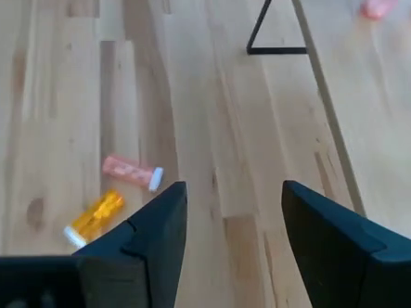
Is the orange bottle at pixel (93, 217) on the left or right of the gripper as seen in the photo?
left
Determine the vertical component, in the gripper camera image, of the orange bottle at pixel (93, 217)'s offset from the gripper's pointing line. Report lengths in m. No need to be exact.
0.12 down
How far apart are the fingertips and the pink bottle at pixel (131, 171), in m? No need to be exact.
0.25
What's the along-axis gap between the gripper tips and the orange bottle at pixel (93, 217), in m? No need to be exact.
0.16
